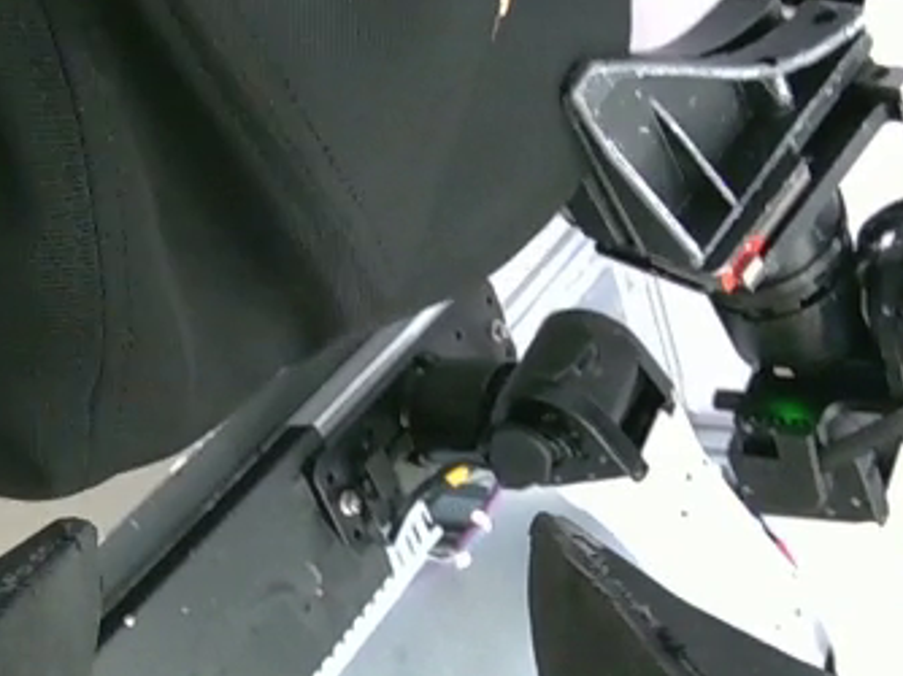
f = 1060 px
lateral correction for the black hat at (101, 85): left
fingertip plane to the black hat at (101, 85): 2.9 inches
